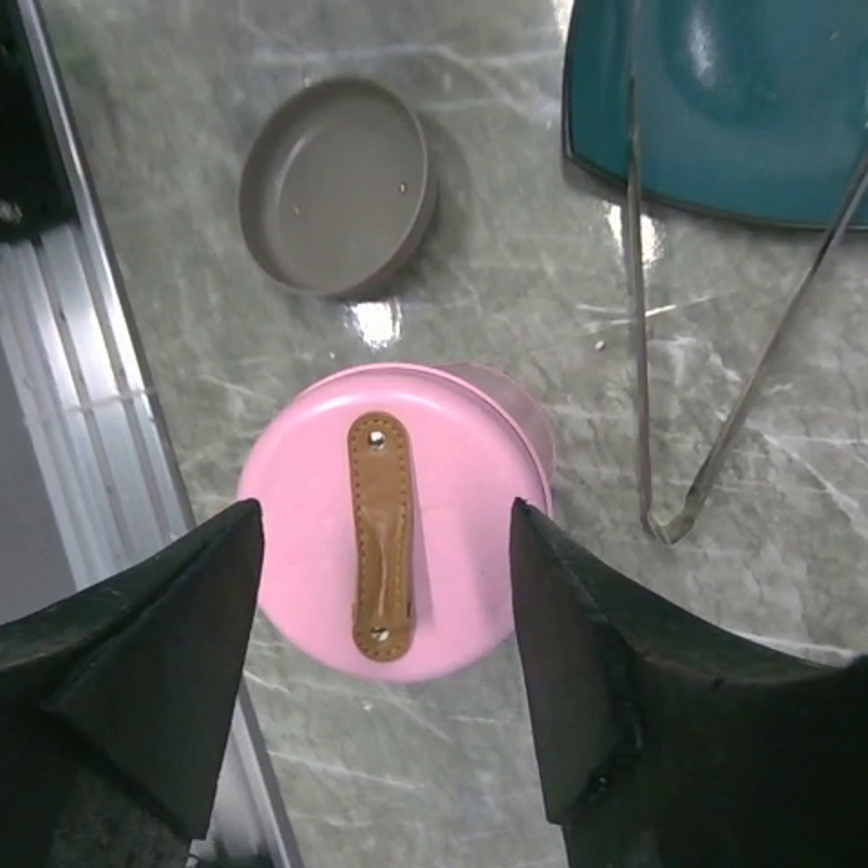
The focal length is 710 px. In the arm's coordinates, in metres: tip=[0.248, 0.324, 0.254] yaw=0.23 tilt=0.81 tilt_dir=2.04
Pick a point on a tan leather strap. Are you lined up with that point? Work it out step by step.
Tan leather strap: pixel (377, 442)
Spot straight below the gripper: (451, 466)
Gap right in the image: about -0.024 m
Gap up in the image: about 0.008 m
Image right, in the arm's axes = (cos(yaw), sin(yaw)) = (cos(0.23), sin(0.23)) = (0.974, 0.228)
Image up, in the arm's axes = (-sin(yaw), cos(yaw)) = (-0.228, 0.974)
Move = gap right * image right + gap up * image up = -0.024 * (0.974, 0.228) + 0.008 * (-0.228, 0.974) = (-0.025, 0.002) m
Target = tip + move = (0.248, 0.324) + (-0.025, 0.002) = (0.223, 0.326) m
Distance to move = sqrt((-0.025)^2 + 0.002^2) = 0.025 m
Lined up (within 0.02 m)? 0.025 >= 0.02, so no
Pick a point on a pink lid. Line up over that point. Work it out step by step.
Pink lid: pixel (476, 462)
Spot straight below the gripper: (451, 466)
Gap right in the image: about 0.008 m
Gap up in the image: about 0.002 m
Image right, in the arm's axes = (cos(yaw), sin(yaw)) = (cos(0.23), sin(0.23)) = (0.974, 0.228)
Image up, in the arm's axes = (-sin(yaw), cos(yaw)) = (-0.228, 0.974)
Move = gap right * image right + gap up * image up = 0.008 * (0.974, 0.228) + 0.002 * (-0.228, 0.974) = (0.007, 0.004) m
Target = tip + move = (0.248, 0.324) + (0.007, 0.004) = (0.255, 0.328) m
Distance to move = sqrt(0.007^2 + 0.004^2) = 0.008 m
Lined up to begin with (within 0.02 m)? 0.008 < 0.02, so yes
